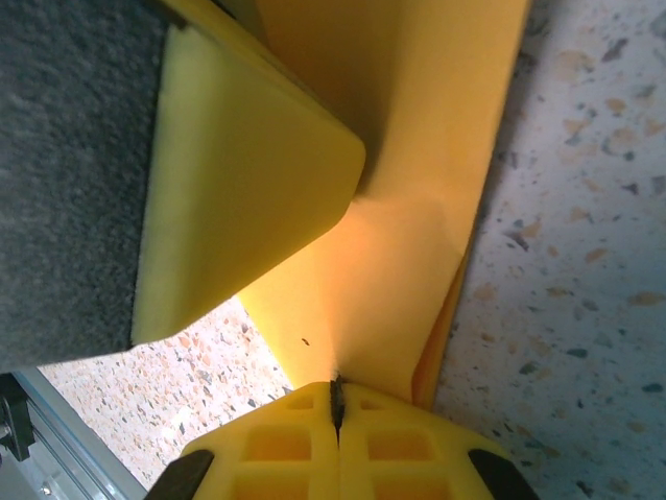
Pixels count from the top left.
Could you estimate how far the spot at pixel (514, 18) is from the camera, in metres?
0.053 metres

What distance is there between the spot at pixel (147, 443) and the spot at pixel (514, 18), in metres?
0.190 metres

So which is further, the spot at pixel (465, 438) or the spot at pixel (182, 366)?
the spot at pixel (182, 366)

For this photo, is the spot at pixel (58, 57) or the spot at pixel (147, 443) closer to the camera?
the spot at pixel (58, 57)

